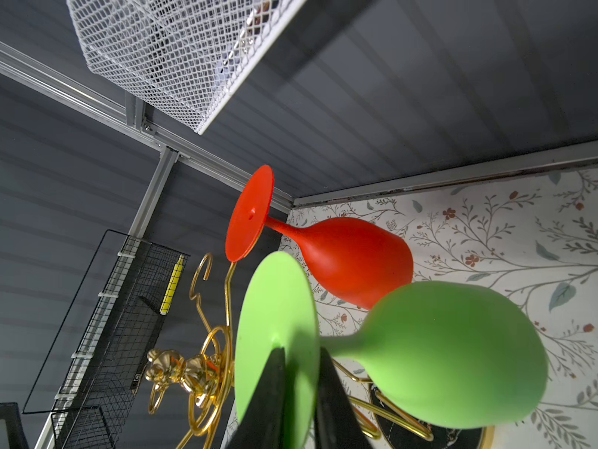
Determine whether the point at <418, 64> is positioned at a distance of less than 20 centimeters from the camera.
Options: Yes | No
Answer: No
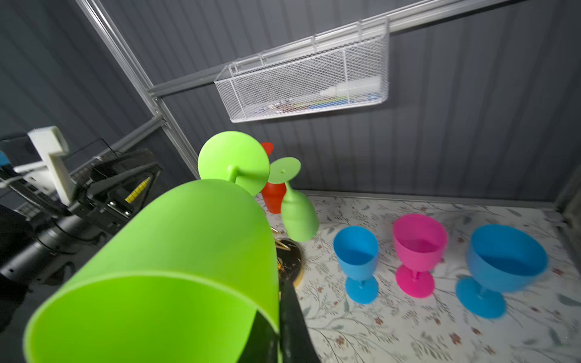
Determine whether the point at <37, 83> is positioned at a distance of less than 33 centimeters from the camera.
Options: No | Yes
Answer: No
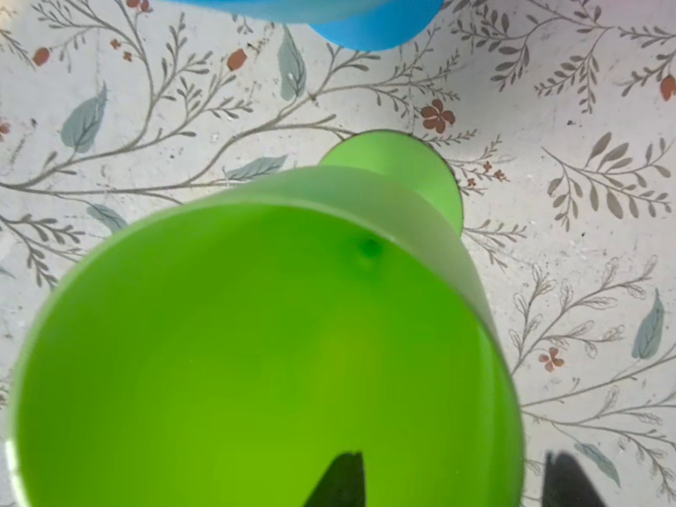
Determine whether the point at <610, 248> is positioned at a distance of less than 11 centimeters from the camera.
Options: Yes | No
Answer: No
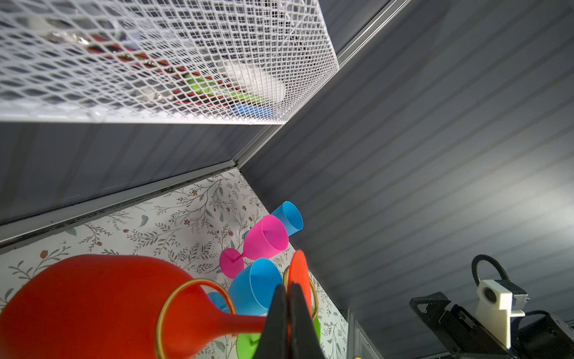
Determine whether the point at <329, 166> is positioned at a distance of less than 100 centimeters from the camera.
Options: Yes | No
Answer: Yes
